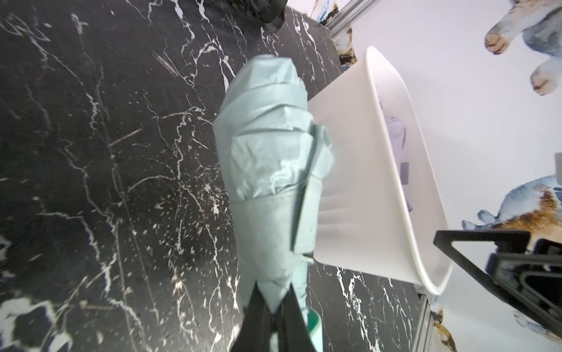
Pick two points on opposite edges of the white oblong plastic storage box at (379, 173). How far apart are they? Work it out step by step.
Physical size ≈ 22.1 cm
Endpoints: (375, 49), (383, 276)
Size in the image = √((383 − 375)² + (276 − 49)²) = 227 px
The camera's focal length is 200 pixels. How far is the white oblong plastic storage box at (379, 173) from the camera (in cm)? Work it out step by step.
Depth = focal length × physical size ÷ size in the image = 200 × 22.1 ÷ 227 = 19.5 cm
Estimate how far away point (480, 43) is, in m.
0.375
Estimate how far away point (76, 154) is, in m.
0.140
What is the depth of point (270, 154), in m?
0.075
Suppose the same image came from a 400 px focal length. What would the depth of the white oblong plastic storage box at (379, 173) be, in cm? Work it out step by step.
Depth = focal length × physical size ÷ size in the image = 400 × 22.1 ÷ 227 = 38.9 cm
